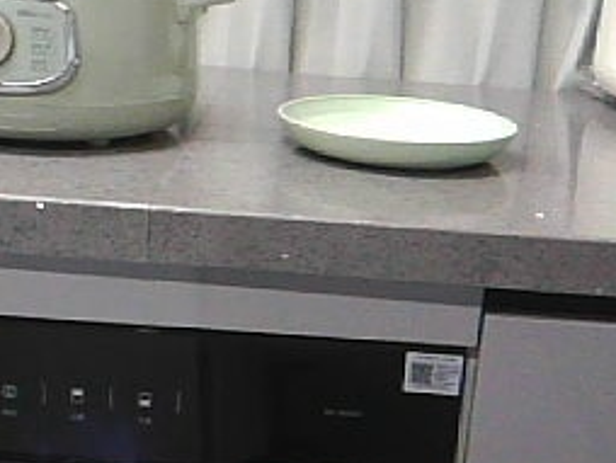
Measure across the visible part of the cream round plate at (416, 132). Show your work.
Actual span ≈ 18.9 cm
Opposite edges: (284, 125), (511, 137)
Apparent span = √((511 - 284)² + (137 - 125)²) = 227 px
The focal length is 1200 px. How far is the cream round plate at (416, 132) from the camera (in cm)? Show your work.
Distance from the camera = focal length × actual span / apparent span = 1200 × 18.9 / 227 = 99.9 cm
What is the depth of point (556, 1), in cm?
137.0
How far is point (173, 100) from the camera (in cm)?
99.6
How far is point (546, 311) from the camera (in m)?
0.840
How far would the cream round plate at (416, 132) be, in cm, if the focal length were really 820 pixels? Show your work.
Distance from the camera = focal length × actual span / apparent span = 820 × 18.9 / 227 = 68.3 cm
